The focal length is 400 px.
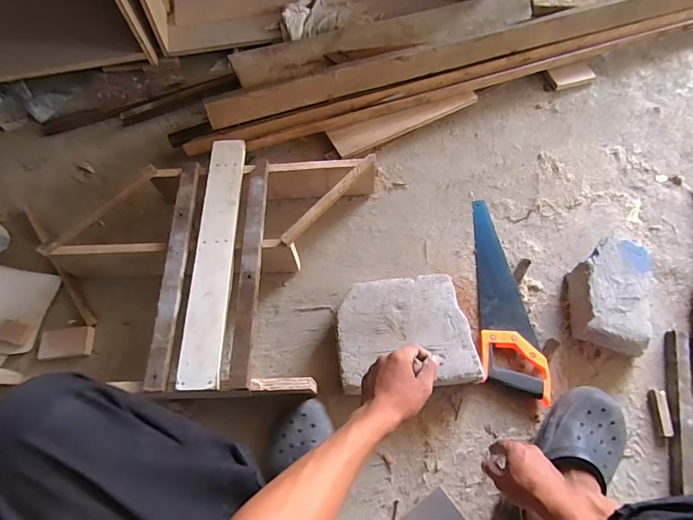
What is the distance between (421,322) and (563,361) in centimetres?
28.5

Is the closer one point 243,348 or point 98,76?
point 243,348

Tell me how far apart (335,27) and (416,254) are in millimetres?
707

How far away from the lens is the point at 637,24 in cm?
104.3

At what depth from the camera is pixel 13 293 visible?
2.740 ft

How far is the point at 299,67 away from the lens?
3.278ft

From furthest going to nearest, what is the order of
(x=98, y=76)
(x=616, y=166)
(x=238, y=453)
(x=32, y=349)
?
(x=98, y=76) > (x=616, y=166) > (x=32, y=349) > (x=238, y=453)

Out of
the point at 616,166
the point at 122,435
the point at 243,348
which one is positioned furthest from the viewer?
the point at 616,166

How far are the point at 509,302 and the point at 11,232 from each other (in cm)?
112.4

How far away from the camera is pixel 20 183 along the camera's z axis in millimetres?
992

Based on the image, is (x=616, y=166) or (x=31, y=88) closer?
(x=616, y=166)

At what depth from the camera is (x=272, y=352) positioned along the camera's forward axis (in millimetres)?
801

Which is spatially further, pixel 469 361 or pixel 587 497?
pixel 469 361

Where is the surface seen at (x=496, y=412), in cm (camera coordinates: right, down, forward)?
(27.5, 27.9, 73.8)

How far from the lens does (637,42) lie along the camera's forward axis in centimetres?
107.2

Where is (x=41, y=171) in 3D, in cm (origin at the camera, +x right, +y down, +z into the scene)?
(-76.5, -22.3, 101.2)

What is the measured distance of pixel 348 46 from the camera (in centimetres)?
101.8

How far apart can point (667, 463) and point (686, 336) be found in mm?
232

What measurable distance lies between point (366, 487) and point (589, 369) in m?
0.470

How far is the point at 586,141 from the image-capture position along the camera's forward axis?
0.986 m

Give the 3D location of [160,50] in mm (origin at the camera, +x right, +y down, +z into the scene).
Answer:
(-510, -574, 1108)

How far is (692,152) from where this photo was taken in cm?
95.8

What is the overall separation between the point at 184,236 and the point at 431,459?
60.9 centimetres
